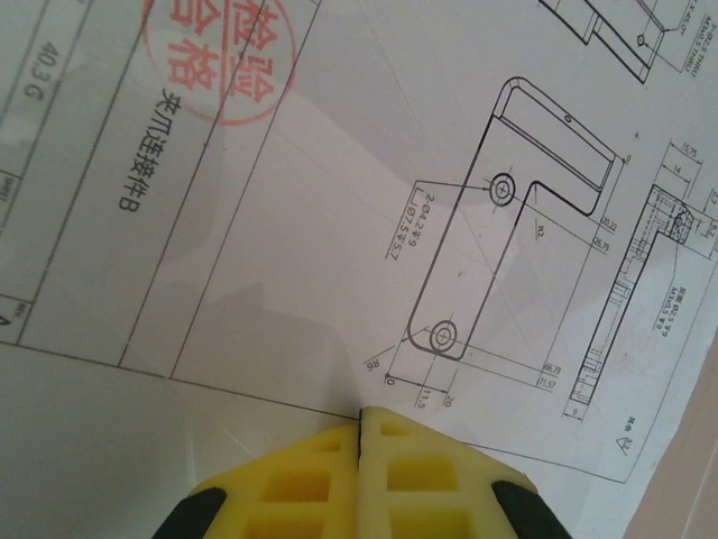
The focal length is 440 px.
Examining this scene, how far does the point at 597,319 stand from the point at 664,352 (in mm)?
36

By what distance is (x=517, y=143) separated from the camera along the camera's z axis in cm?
10.2

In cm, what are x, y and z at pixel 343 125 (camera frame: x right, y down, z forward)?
(-0.2, -2.7, 8.3)

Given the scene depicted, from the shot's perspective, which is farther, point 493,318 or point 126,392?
point 493,318

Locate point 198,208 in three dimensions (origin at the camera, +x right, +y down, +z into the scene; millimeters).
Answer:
(-27, -11, 76)

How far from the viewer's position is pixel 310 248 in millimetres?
85

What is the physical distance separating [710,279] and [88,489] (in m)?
0.18

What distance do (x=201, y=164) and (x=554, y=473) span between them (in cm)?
12.5

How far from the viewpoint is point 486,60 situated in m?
0.10

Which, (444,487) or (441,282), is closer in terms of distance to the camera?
(444,487)

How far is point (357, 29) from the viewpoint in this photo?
3.19 inches

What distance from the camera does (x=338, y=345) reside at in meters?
0.09

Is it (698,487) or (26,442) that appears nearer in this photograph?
(26,442)

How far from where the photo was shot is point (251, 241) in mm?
80

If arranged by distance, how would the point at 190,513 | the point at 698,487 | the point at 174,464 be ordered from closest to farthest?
the point at 190,513, the point at 174,464, the point at 698,487

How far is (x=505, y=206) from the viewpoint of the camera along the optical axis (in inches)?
4.09

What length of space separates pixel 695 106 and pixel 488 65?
7.5 centimetres

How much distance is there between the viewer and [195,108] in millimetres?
72

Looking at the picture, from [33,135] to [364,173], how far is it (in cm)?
5.4

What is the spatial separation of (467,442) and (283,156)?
0.08m

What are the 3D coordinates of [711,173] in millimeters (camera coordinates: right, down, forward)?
(110, -30, 134)

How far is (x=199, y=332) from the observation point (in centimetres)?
8.0

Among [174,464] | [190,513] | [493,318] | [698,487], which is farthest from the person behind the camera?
[698,487]
